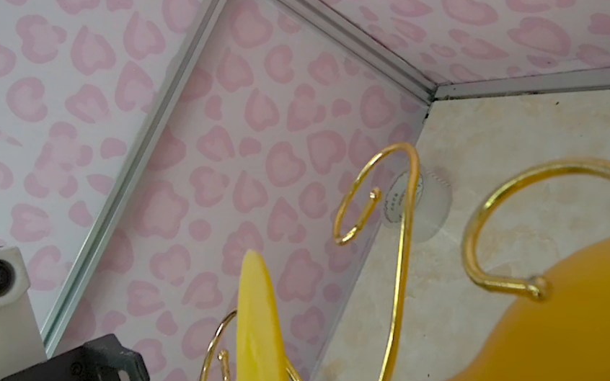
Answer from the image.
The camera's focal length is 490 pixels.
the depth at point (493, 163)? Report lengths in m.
0.641 meters

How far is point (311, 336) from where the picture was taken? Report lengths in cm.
87.7 centimeters

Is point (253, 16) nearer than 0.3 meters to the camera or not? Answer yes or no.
No

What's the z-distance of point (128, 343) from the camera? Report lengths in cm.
76.5 centimeters

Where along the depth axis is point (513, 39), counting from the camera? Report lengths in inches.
24.0 inches

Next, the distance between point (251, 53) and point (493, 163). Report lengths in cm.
39.7 centimeters

